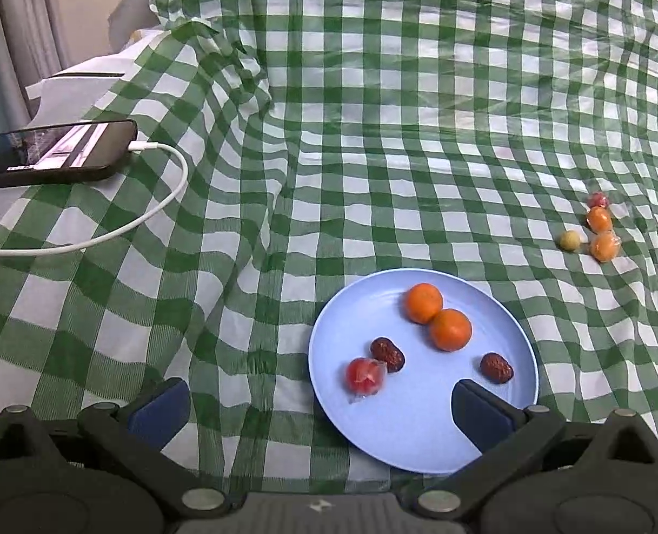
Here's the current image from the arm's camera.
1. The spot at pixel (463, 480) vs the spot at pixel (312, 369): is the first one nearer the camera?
Yes.
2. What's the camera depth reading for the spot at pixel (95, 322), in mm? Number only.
205
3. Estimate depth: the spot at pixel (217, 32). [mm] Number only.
425
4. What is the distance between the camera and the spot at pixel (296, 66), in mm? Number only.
567
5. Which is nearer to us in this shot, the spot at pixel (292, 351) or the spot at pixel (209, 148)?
spot at pixel (292, 351)
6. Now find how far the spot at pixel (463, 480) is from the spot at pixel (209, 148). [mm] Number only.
421
